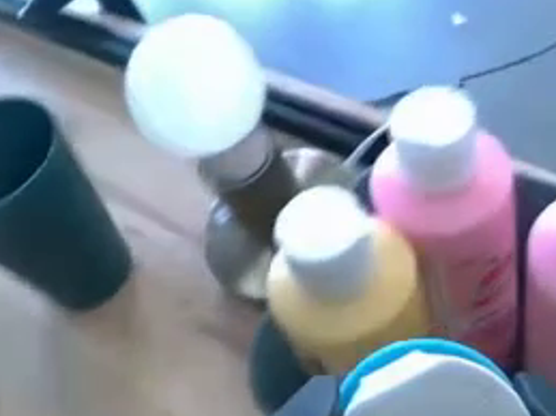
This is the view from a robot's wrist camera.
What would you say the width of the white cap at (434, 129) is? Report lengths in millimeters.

25 millimeters.

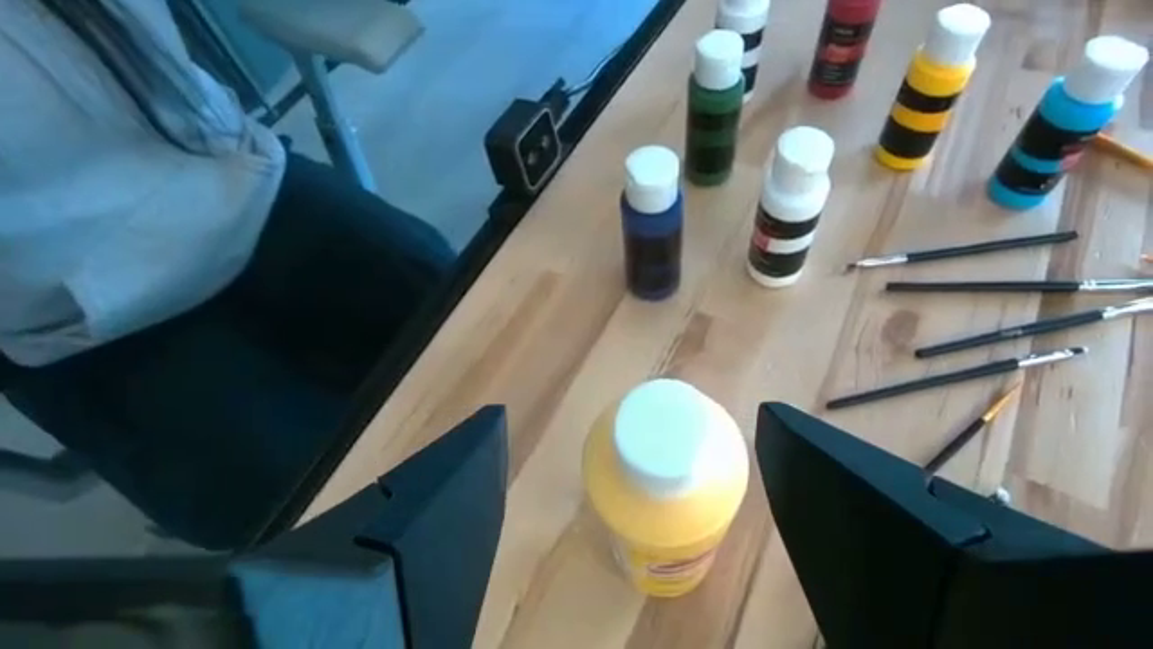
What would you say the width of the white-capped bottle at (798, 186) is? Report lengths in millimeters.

31 millimeters.

